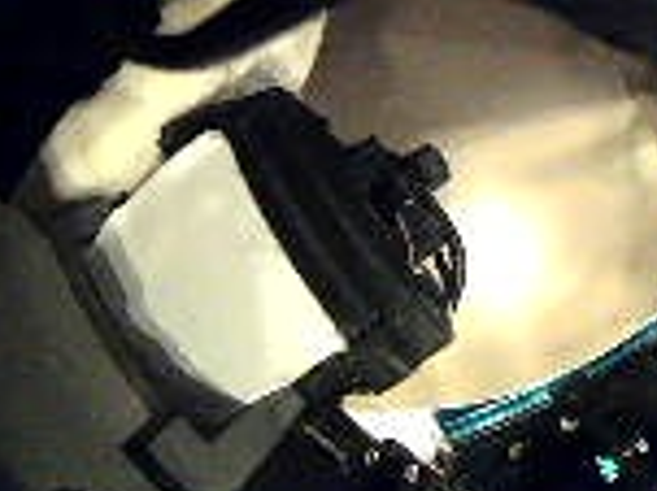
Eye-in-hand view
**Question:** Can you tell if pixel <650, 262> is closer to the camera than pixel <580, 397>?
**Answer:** Yes.

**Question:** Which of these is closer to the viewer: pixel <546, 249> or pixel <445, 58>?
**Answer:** pixel <445, 58>

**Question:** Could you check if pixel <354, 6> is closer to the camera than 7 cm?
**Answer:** No.

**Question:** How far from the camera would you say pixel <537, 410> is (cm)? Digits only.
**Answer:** 34.9

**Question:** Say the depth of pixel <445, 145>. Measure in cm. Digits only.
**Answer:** 17.3

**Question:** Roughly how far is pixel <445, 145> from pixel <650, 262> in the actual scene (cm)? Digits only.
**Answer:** 21.7

